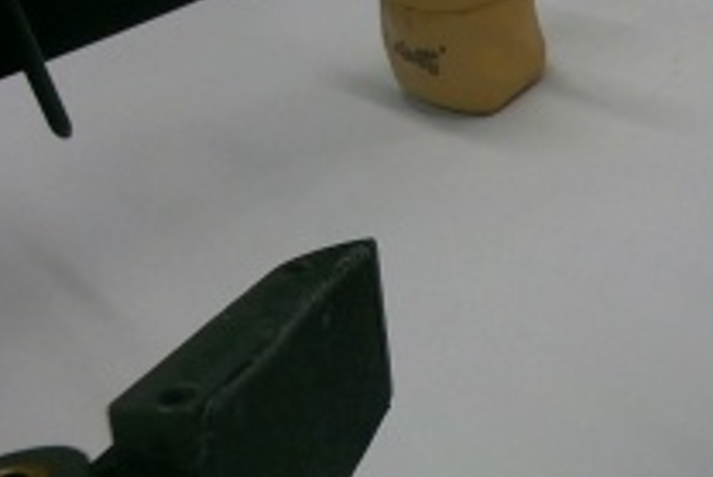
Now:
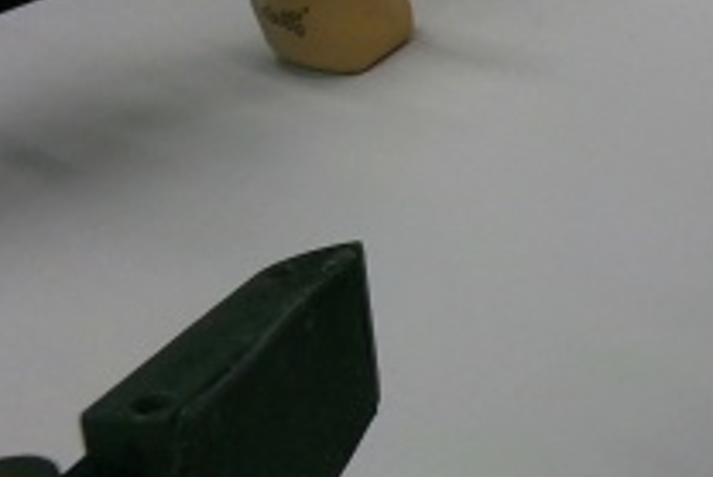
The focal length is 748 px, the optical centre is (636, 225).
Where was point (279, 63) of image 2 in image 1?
[406, 98]
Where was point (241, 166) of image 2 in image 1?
[375, 216]
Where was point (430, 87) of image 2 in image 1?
[565, 134]
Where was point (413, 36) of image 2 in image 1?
[544, 74]
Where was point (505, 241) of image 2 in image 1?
[664, 327]
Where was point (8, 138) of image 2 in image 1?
[142, 169]
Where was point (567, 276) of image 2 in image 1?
out of view
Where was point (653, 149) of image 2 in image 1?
out of view
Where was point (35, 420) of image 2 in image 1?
out of view
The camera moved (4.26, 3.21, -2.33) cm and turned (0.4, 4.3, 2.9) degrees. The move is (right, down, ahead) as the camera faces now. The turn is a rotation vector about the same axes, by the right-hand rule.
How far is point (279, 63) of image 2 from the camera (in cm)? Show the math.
In image 1: (406, 98)
Lens distortion: small
Corrected for the turn = (406, 98) rotated by (-0.4, -4.3, -2.9) degrees = (337, 114)
Parallax in x = 337 − 279 = 58 px
Pixels from centre = 337 − 636 = -299 px
Depth = (focal length × move right − pixels from centre × move ahead) / parallax = (748 × 4.26 − (-299) × (-2.33)) / 58 = (3186.48 − 696.67) / 58 = 2489.81 / 58 = 42.9 cm
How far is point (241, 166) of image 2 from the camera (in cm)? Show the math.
In image 1: (375, 216)
Lens distortion: small
Corrected for the turn = (375, 216) rotated by (-0.4, -4.3, -2.9) degrees = (310, 236)
Parallax in y = 236 − 166 = 70 px
Pixels from centre = 236 − 225 = 11 px
Depth = (focal length × move down − pixels from centre × move ahead) / parallax = (748 × 3.21 − 11 × (-2.33)) / 70 = (2401.08 − (-25.63)) / 70 = 2426.71 / 70 = 34.7 cm
